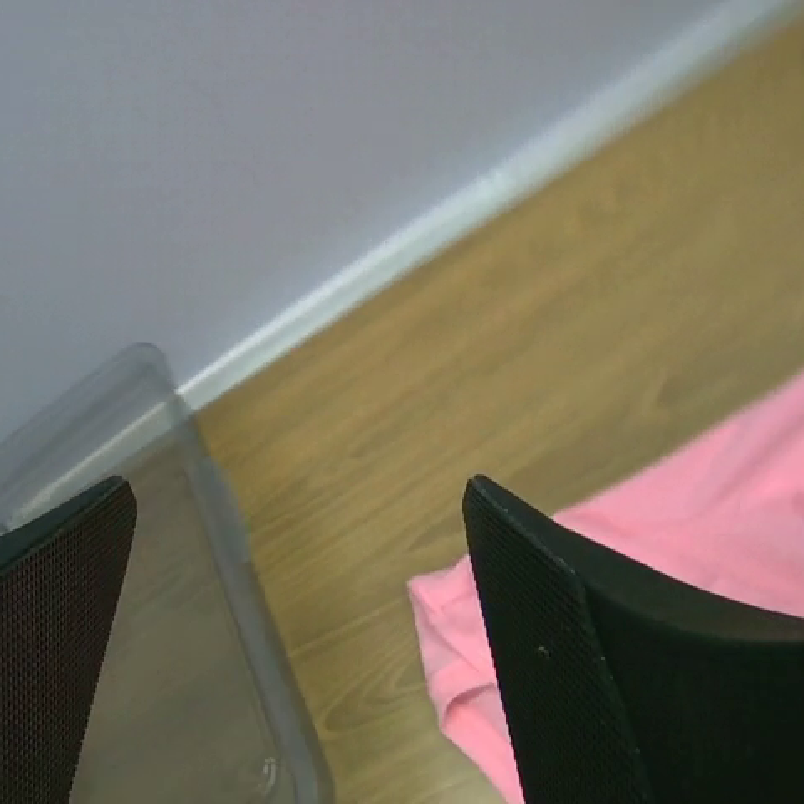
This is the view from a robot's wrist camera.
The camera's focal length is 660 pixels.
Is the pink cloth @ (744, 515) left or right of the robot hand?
right

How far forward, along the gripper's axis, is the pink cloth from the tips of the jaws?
0.118 metres

